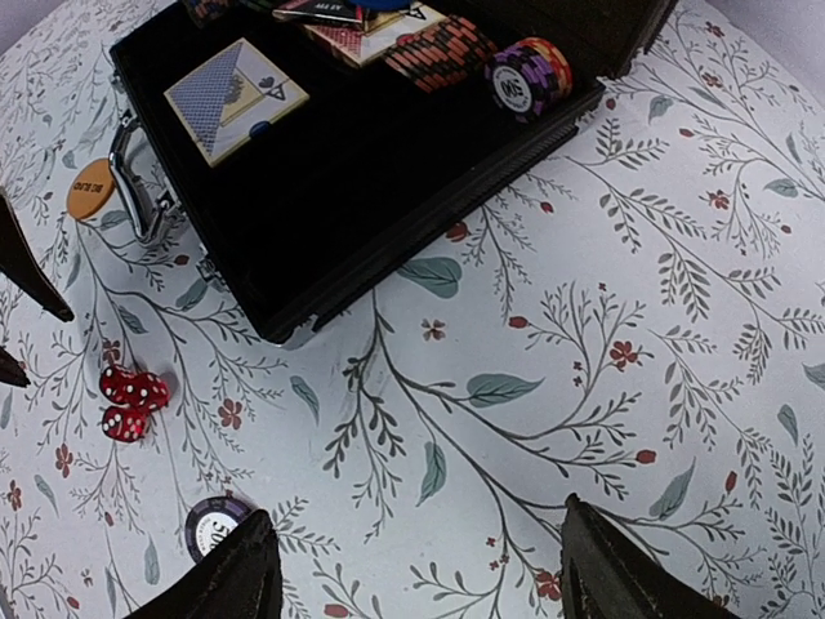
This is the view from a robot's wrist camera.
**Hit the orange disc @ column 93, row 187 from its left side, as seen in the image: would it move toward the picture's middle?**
yes

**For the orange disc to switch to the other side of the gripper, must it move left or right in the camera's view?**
right

